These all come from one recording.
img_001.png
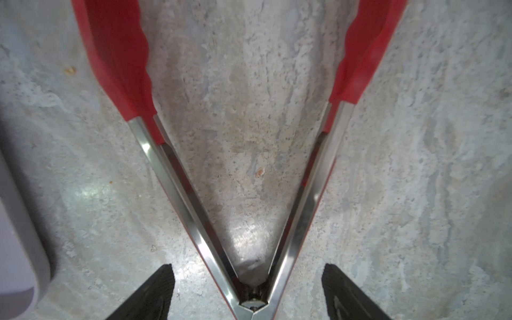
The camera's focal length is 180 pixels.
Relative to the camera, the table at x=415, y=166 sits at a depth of 10.9 centimeters.
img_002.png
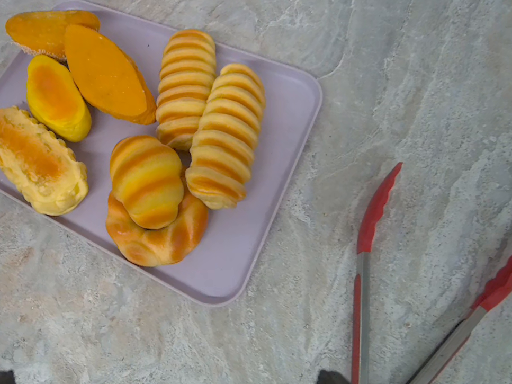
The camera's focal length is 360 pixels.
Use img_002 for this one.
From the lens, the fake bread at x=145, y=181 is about 30.3 centimeters away.
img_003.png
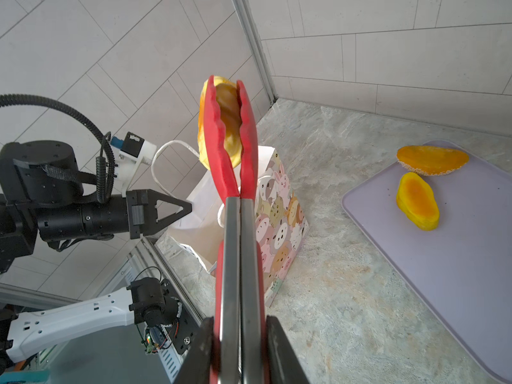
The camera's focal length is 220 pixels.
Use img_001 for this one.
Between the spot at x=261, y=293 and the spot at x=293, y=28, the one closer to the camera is the spot at x=293, y=28.
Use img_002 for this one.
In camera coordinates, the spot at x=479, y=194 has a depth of 41.0 centimeters.
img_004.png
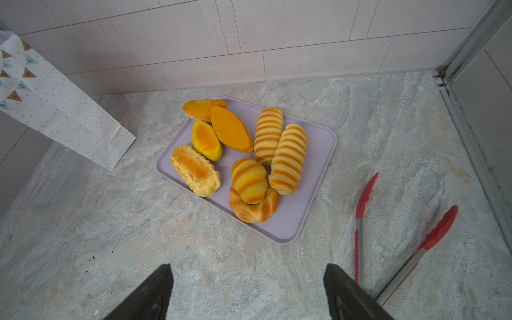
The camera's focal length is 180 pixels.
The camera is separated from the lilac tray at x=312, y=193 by 36.6 centimeters.
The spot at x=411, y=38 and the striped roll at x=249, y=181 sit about 49.5 centimeters from each other.
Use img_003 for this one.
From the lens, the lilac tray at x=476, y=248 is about 41.1 centimeters away.
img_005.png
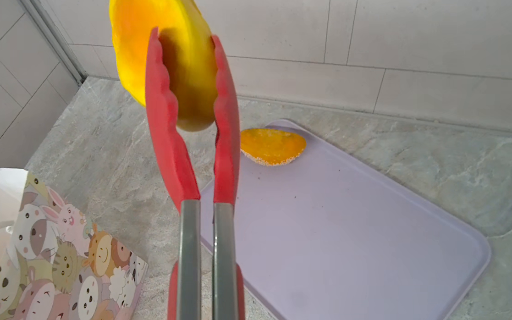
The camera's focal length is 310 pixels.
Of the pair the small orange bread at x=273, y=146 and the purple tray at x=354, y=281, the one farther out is the small orange bread.
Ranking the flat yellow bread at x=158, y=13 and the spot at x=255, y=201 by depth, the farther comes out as the spot at x=255, y=201.
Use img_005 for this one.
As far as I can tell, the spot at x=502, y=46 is 50.0 centimeters from the camera.
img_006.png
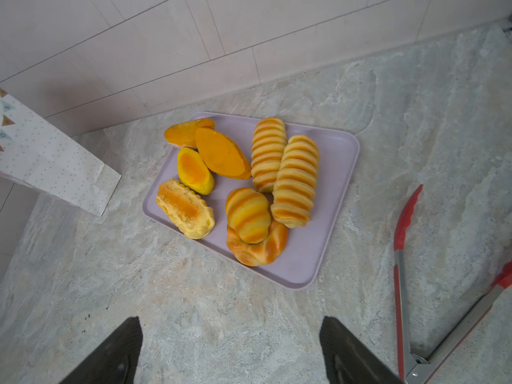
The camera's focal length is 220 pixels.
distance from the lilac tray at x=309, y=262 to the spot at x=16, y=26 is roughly 74.6 centimeters
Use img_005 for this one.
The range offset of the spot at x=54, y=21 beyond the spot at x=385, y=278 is 28.7 centimeters.
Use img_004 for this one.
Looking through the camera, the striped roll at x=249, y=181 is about 32.9 centimeters away.
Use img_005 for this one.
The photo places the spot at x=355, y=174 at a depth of 54.0 centimeters.
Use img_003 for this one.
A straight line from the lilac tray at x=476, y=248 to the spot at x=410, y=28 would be 42.8 centimeters long.
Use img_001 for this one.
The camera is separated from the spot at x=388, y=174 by 11.0 centimeters.
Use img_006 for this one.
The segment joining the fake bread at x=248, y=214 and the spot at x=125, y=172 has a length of 40.0 centimeters.
